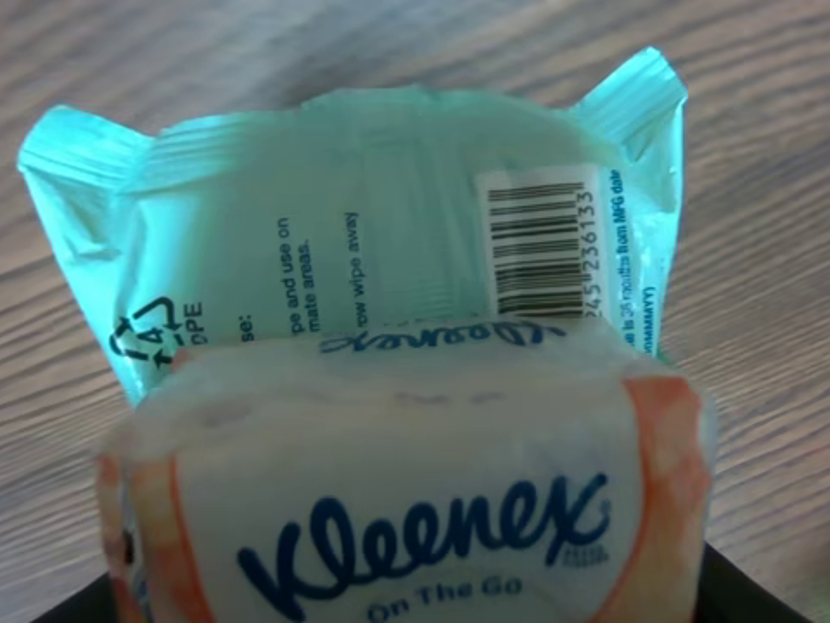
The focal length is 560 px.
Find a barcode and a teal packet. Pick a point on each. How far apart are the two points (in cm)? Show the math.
Barcode: at (540, 286), depth ≈ 6.6 cm
Teal packet: at (386, 206), depth ≈ 6.5 cm
Gap in the image plane ≈ 2.0 cm
Depth gap = 6.6 - 6.5 = 0.1 cm
Total distance = sqrt(gap in the image plane^2 + depth gap^2) = sqrt(2.0^2 + 0.1^2) = 2.0 cm
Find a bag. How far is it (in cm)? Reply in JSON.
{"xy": [417, 473], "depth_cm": 4.8}
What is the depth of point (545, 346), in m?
0.060
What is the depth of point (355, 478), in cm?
4.8
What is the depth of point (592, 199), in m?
0.067
